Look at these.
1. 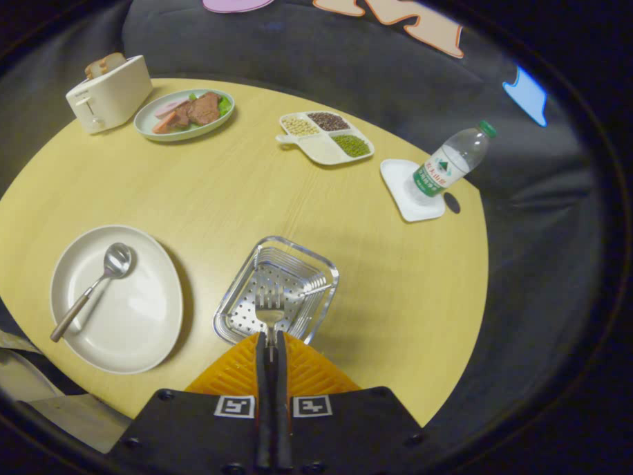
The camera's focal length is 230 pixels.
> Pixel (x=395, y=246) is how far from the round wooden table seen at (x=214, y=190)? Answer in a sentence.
I get 0.295 meters.
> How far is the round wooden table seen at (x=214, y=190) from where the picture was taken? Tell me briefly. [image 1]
Estimated at 0.304 meters.
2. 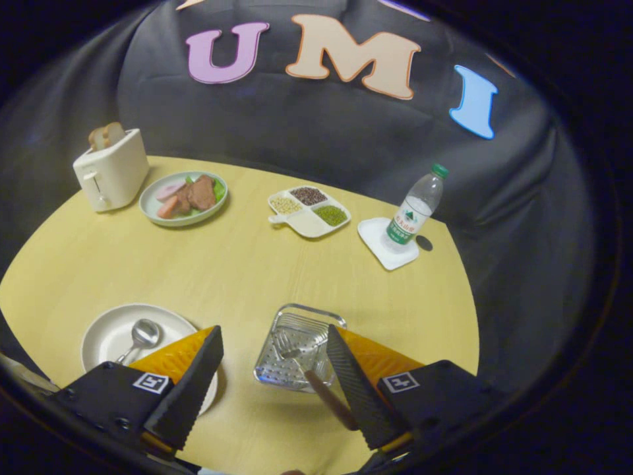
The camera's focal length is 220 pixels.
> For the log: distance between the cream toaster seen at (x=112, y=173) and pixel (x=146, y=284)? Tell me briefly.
Just about 0.296 meters.
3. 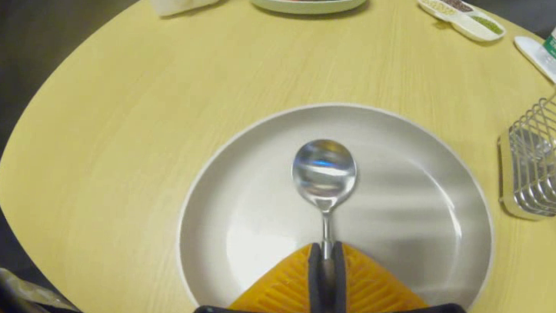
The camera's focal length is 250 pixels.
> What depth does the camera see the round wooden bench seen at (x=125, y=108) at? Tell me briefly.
Roughly 0.259 meters.
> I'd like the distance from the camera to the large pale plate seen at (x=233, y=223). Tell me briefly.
Roughly 0.175 meters from the viewpoint.
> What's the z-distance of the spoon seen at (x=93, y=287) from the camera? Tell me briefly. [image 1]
Around 0.179 meters.
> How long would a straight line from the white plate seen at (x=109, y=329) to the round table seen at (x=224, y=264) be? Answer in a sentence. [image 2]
My estimate is 0.240 meters.
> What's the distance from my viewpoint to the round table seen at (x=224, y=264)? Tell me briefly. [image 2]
About 0.341 meters from the camera.
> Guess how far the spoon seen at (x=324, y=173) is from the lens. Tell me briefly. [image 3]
Depth: 0.177 meters.
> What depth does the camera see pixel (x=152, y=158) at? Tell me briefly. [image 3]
0.221 meters, roughly.
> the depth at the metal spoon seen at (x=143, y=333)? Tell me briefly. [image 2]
0.194 meters, roughly.
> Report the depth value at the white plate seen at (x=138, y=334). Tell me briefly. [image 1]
Maybe 0.186 meters.
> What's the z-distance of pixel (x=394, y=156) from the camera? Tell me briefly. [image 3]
Looks like 0.187 meters.
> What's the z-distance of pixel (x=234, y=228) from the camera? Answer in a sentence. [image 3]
The camera is 0.173 meters from pixel (x=234, y=228).
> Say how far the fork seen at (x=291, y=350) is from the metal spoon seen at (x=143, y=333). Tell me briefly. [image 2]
0.209 meters or so.
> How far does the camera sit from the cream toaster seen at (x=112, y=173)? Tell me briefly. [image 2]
0.282 meters from the camera.
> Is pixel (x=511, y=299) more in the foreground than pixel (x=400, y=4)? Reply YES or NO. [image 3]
YES
